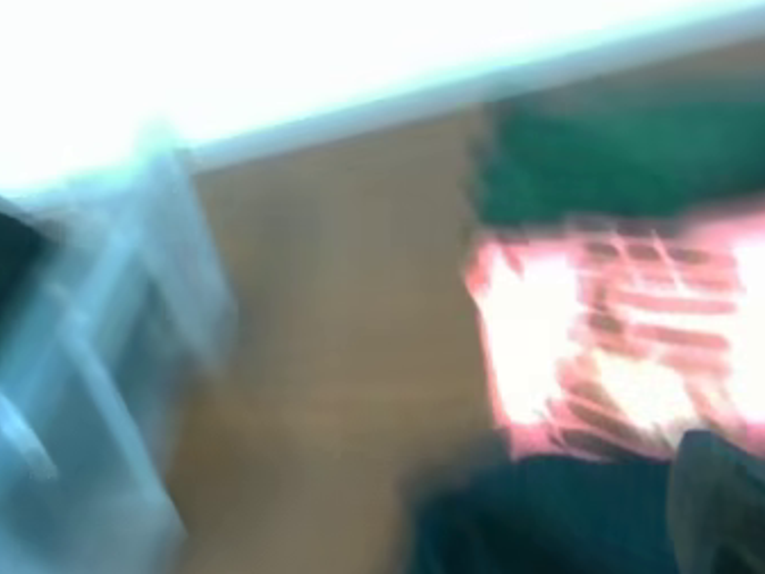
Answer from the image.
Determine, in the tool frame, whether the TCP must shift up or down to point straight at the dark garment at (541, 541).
Down
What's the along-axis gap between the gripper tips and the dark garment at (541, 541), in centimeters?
10.7 centimeters
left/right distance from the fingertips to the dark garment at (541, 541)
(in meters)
Right 0.079 meters
